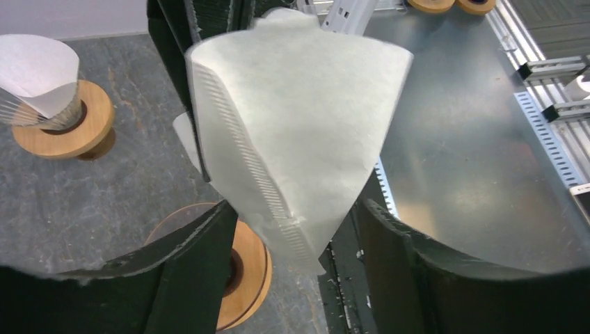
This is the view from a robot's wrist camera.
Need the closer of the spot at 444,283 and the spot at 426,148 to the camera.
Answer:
spot at 444,283
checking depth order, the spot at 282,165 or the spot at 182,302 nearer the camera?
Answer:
spot at 182,302
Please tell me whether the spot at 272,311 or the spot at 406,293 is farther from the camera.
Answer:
spot at 272,311
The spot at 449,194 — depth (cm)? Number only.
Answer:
54.2
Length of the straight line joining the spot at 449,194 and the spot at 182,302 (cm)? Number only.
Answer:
55.1
